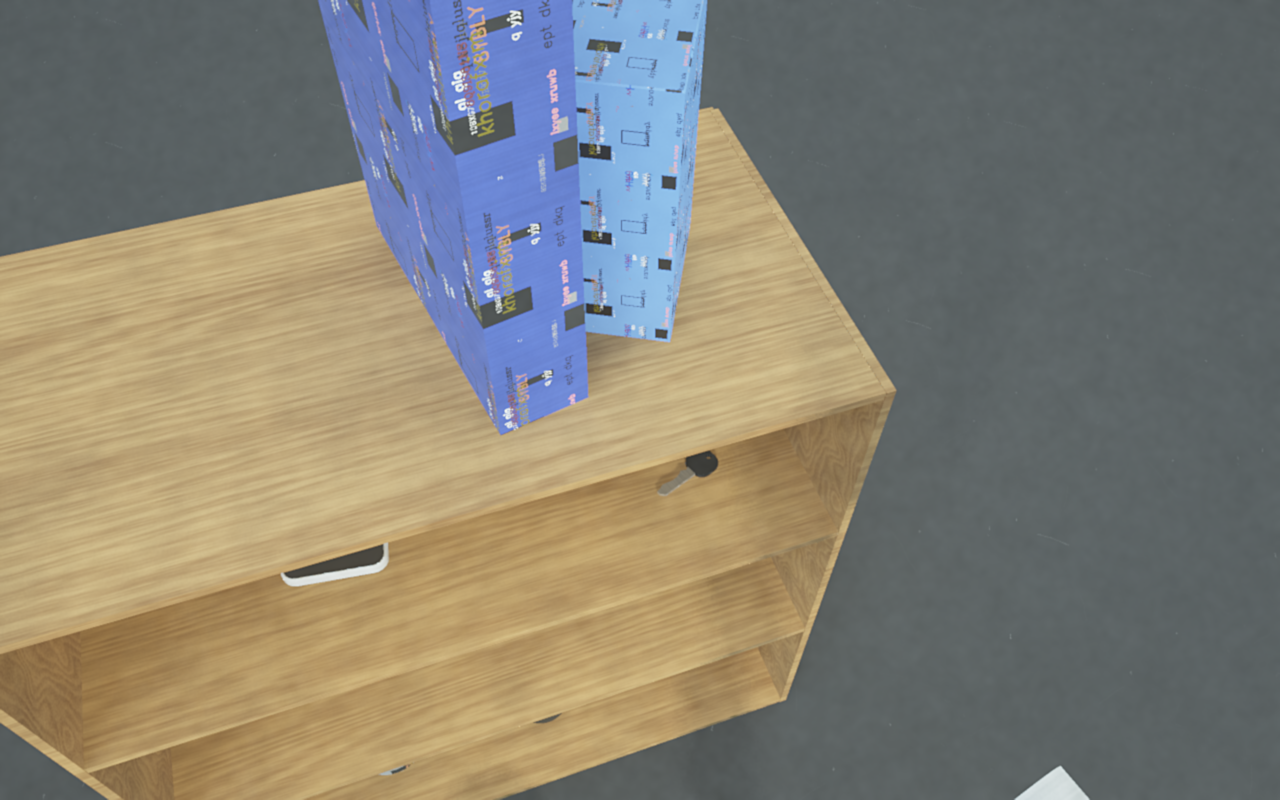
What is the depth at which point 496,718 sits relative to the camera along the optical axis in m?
0.777

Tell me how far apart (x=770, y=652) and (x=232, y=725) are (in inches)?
19.46

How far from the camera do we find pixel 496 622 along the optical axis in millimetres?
656

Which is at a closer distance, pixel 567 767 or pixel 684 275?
pixel 684 275

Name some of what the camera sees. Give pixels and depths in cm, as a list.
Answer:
- key (693, 469): 72.5 cm

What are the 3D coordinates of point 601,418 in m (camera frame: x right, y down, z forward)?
(-0.021, 0.010, 0.560)

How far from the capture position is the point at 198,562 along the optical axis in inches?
19.82

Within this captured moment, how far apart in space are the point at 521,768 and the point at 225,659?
35.5 centimetres

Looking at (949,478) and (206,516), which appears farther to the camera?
(949,478)

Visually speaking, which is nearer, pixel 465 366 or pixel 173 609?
pixel 465 366

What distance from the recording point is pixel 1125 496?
110.1 cm

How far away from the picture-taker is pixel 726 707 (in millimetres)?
947

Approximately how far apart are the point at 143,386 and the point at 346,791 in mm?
482

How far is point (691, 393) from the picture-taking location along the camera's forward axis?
57.2cm

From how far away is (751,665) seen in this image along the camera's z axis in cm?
97.2

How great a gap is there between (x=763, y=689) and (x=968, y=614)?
0.745ft

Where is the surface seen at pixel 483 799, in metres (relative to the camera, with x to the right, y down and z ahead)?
(-0.138, 0.352, 0.893)

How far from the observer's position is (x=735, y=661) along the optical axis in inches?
38.34
